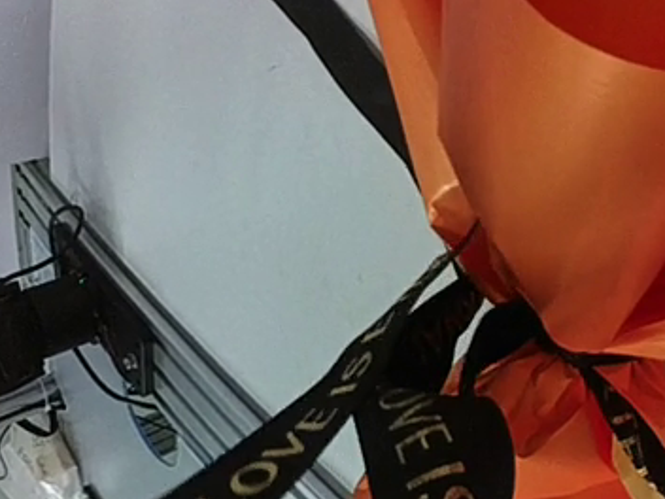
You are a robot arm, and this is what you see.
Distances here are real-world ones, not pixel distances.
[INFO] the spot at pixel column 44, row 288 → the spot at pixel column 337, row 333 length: 31.0 centimeters
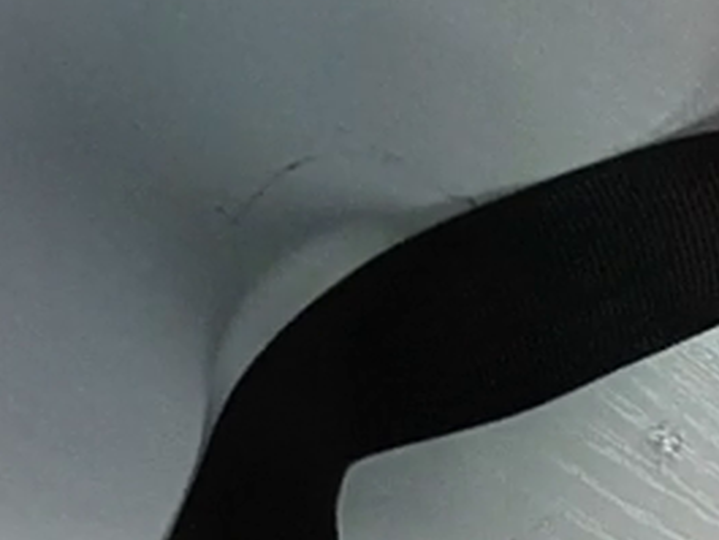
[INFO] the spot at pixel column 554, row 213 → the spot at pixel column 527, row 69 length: 1.8 centimeters
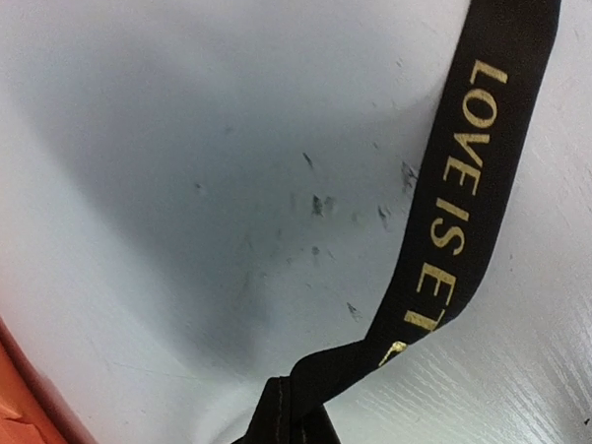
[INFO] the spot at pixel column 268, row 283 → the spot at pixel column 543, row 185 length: 8.9 centimeters
